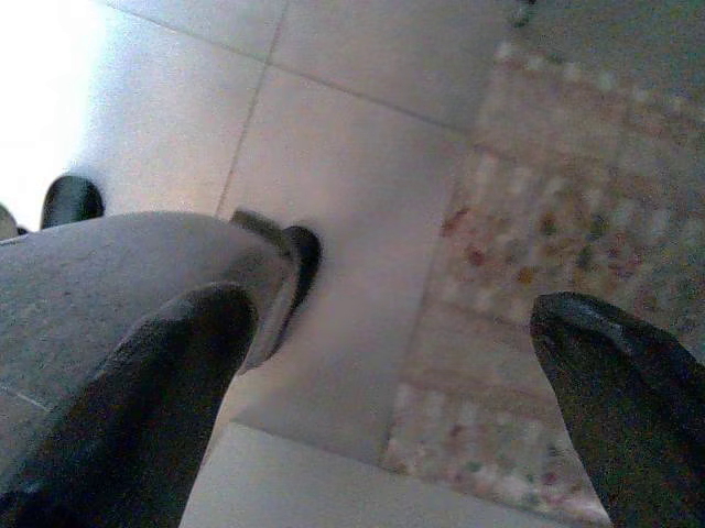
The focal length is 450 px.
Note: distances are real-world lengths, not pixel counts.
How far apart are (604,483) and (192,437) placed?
0.072 metres

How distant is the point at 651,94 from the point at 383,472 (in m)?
0.623

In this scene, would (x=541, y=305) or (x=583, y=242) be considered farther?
(x=583, y=242)

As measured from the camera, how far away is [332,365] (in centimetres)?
61.1

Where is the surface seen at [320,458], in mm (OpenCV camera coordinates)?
(-46, 263, 593)

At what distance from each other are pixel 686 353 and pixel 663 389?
0.036ft

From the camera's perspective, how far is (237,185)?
1.922 feet

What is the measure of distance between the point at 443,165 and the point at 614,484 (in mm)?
548

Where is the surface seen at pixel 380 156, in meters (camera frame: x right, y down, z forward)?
(0.035, -0.137, 0.588)

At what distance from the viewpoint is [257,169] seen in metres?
0.585

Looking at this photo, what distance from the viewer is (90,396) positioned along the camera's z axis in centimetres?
6.2

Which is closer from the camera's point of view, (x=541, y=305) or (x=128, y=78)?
(x=541, y=305)

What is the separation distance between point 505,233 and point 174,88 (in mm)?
474

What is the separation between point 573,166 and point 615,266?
0.148 metres

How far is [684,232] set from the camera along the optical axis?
604mm

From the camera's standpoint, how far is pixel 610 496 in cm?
7.6

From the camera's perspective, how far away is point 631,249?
1.981 ft

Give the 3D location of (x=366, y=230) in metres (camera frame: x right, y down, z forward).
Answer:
(0.016, -0.040, 0.597)

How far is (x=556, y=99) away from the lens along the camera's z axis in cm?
58.8

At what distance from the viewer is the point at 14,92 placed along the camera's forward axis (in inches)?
22.43
